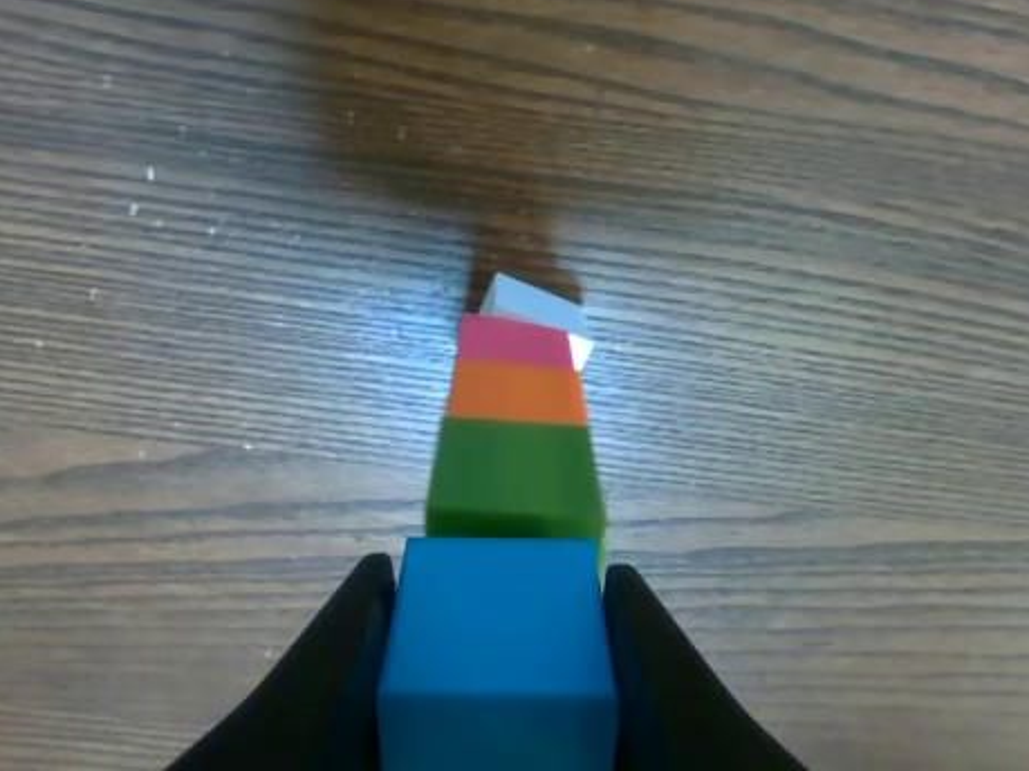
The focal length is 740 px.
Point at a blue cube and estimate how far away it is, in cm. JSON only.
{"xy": [494, 684], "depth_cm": 7.3}
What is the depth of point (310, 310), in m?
0.201
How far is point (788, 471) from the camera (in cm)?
22.1
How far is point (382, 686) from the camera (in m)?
0.072
